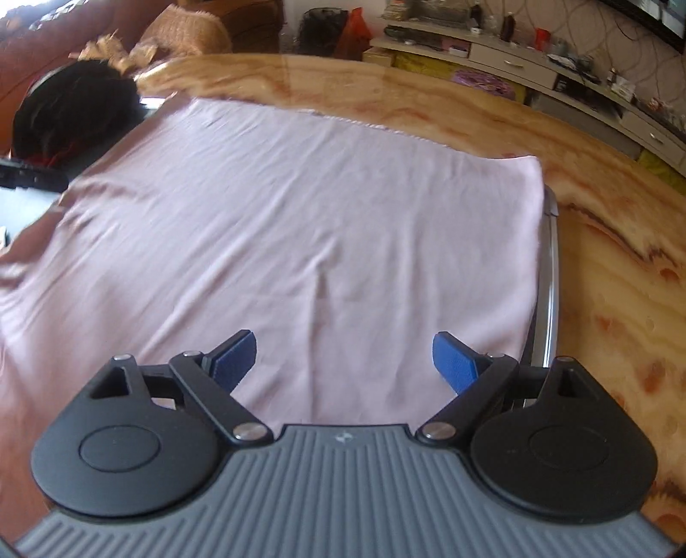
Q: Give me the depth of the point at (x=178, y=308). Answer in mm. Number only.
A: 188
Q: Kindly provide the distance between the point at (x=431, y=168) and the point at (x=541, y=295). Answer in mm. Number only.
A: 150
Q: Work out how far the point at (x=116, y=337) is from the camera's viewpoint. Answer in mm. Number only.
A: 171
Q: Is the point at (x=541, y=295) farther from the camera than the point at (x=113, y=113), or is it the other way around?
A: point at (x=113, y=113)
